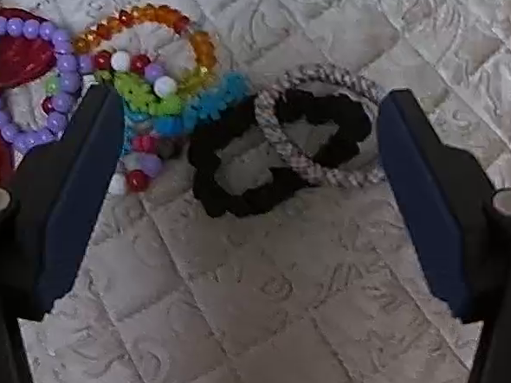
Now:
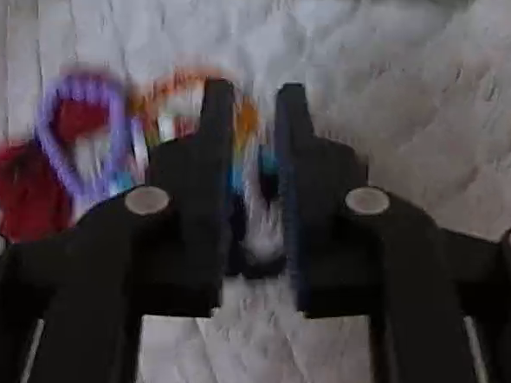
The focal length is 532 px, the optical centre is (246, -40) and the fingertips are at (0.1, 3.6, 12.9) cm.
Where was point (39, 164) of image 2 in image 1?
out of view
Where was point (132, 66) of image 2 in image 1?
[67, 8]
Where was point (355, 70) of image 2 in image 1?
[313, 2]
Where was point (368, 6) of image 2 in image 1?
out of view
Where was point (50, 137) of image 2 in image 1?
out of view
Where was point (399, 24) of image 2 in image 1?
out of view
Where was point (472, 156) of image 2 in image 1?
[441, 77]
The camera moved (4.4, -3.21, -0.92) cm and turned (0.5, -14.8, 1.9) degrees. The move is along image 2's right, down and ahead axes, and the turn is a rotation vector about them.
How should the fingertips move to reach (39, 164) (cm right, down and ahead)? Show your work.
Match in image 1: out of view, so can't triangulate
Depth by eye ~ 25.9 cm
Right of the camera ~ -11.3 cm
Down from the camera ~ 11.1 cm
Offset = (right, down, depth) - fingertips = (-11.3, 11.1, 25.9) - (0.1, 3.6, 12.9) = (-11.4, 7.5, 13.0) cm
Between the fingers? no
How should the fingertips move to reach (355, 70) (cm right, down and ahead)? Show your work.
Match in image 1: (313, 2)
Lens distortion: small
With the camera's turn undone = (313, 2) rotated by (-0.5, 14.8, -1.9) degrees = (462, 5)
Disparity in x = 462 - 355 = 107 px
Pixels from centre = 462 - 246 = 216 px
Depth = (focal length * move right - pixels from centre * move ahead) / disparity = (532 * 4.4 - 216 * (-0.92)) / 107 = (2340.8 - (-198.72)) / 107 = 2539.52 / 107 = 23.7 cm
Right of the camera ~ 5.0 cm
Down from the camera ~ 5.0 cm
Offset = (right, down, depth) - fingertips = (5.0, 5.0, 23.7) - (0.1, 3.6, 12.9) = (4.9, 1.4, 10.8) cm
Between the fingers? no
